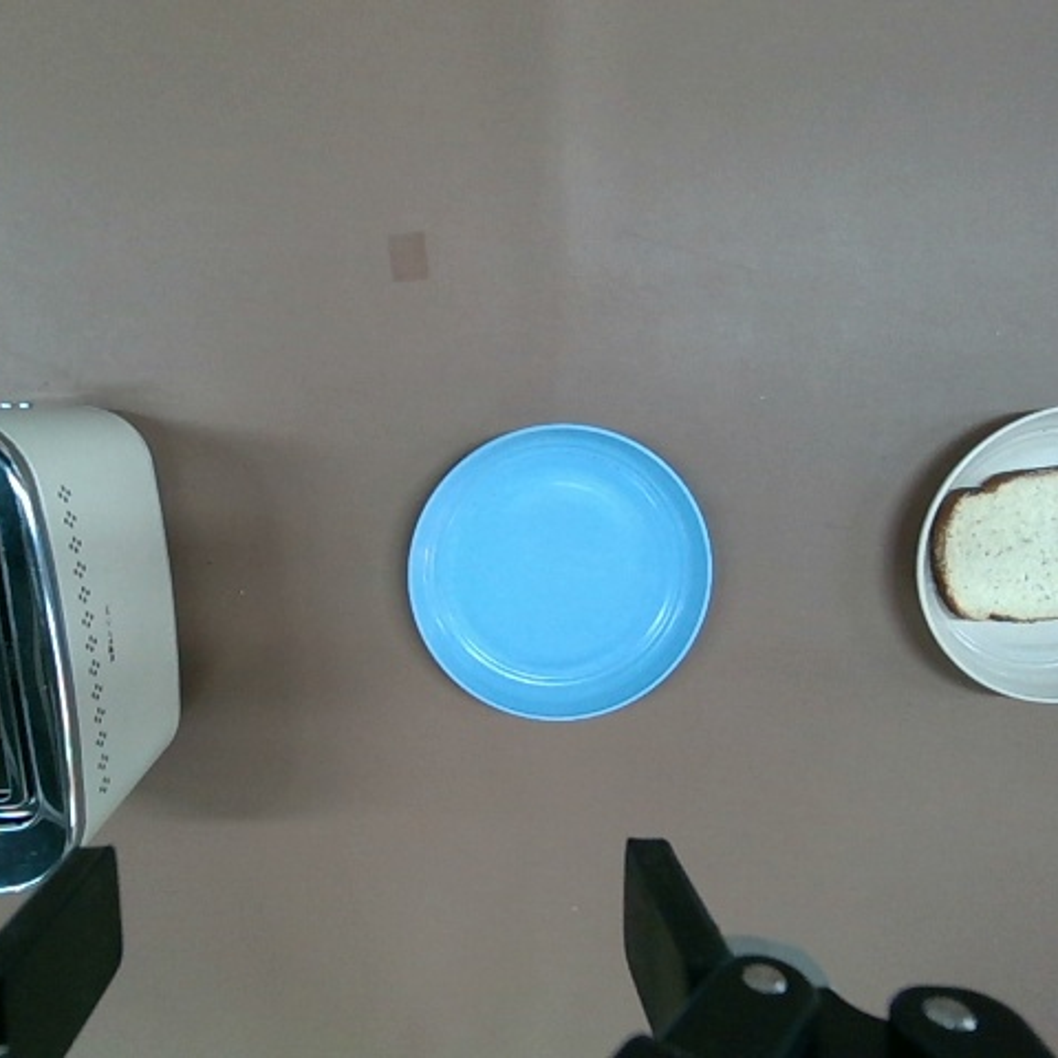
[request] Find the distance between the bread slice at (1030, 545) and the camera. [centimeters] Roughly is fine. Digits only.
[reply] 55
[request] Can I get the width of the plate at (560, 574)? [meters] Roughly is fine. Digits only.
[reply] 0.20
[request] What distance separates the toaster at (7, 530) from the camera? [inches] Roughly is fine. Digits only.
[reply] 16
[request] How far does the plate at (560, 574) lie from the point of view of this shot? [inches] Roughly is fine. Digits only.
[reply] 23
